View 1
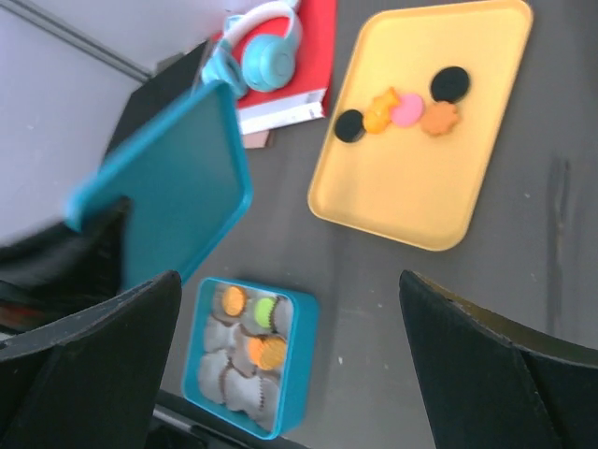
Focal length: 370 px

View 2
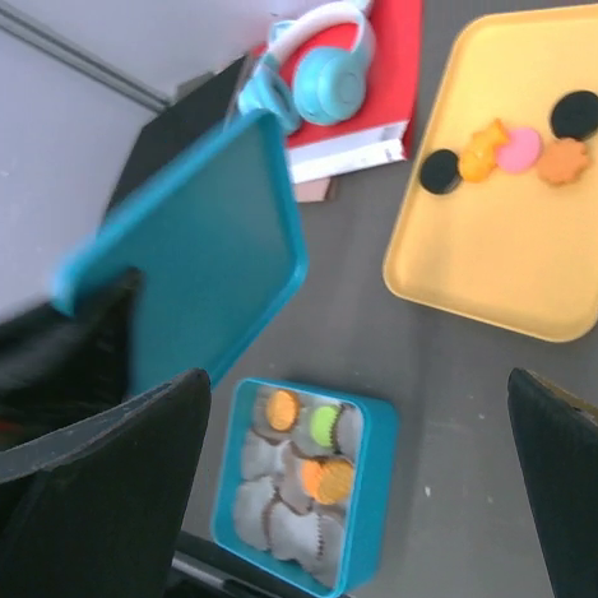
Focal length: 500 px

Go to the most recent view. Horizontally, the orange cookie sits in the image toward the right.
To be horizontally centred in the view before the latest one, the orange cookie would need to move left.
